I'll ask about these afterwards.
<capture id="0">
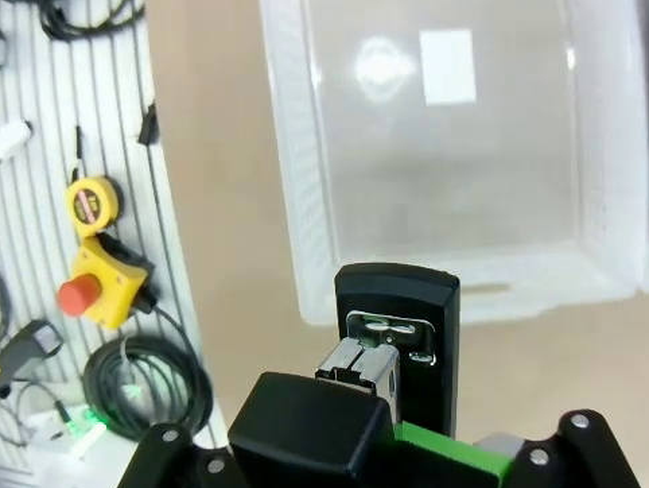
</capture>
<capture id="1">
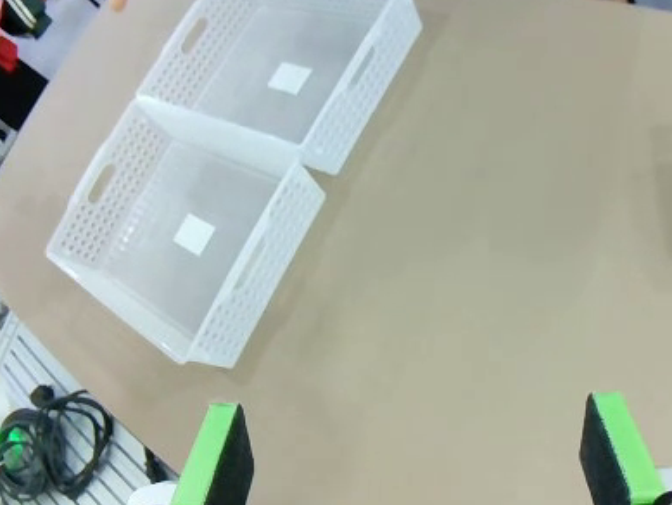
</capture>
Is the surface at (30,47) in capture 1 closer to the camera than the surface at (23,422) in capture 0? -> No.
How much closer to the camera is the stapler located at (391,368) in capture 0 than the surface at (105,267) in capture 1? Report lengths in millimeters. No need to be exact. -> 615 mm.
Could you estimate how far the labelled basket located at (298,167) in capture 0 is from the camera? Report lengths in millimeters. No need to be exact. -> 296 mm.
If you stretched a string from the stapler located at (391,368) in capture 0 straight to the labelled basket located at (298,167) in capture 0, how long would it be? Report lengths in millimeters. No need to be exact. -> 194 mm.
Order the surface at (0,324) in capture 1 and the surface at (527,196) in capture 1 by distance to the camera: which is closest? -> The surface at (527,196) in capture 1.
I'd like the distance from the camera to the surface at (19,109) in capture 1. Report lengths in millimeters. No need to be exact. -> 1909 mm.
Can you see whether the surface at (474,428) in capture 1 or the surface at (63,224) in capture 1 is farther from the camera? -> The surface at (63,224) in capture 1.
